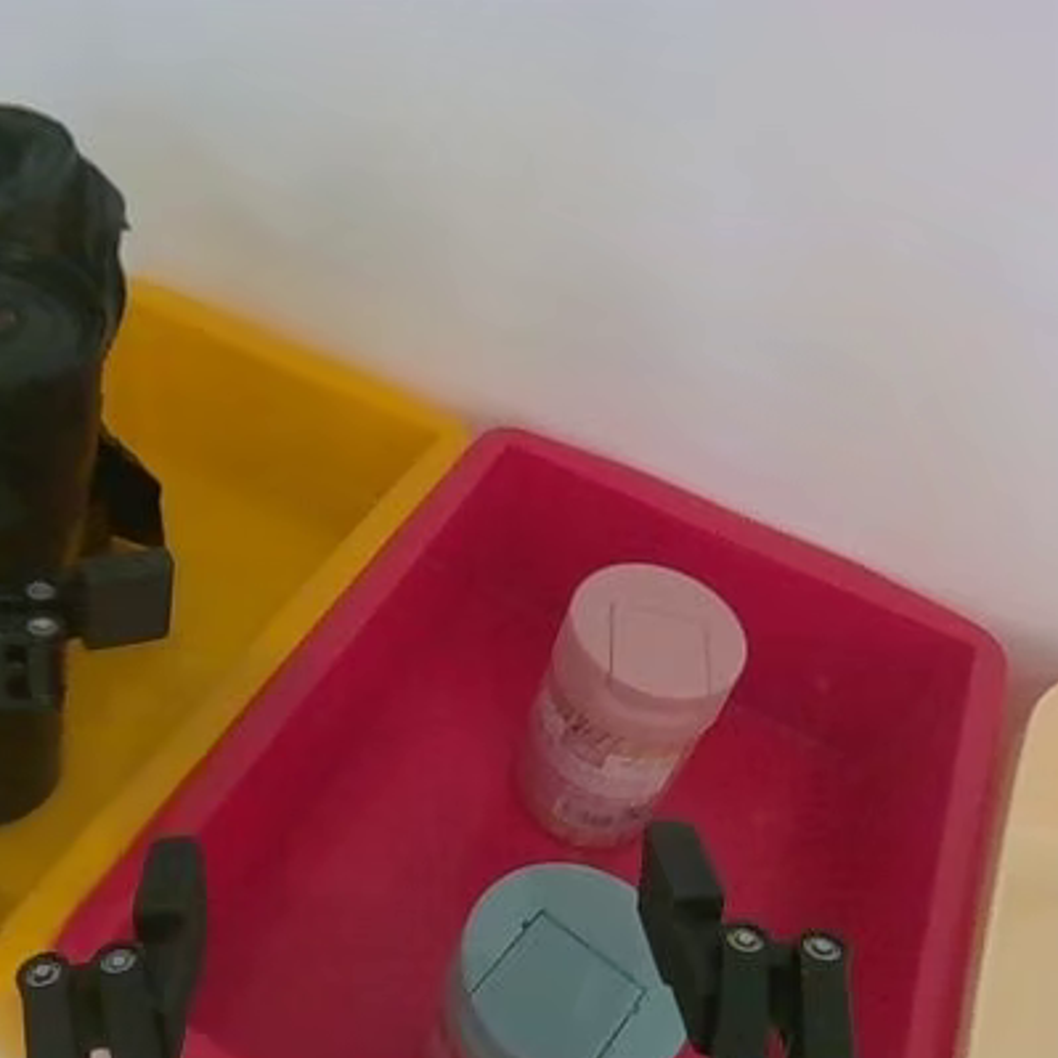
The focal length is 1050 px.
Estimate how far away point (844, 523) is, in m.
0.343
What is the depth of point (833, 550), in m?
0.350
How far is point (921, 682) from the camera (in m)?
0.335
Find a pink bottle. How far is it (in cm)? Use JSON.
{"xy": [629, 696], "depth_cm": 27.6}
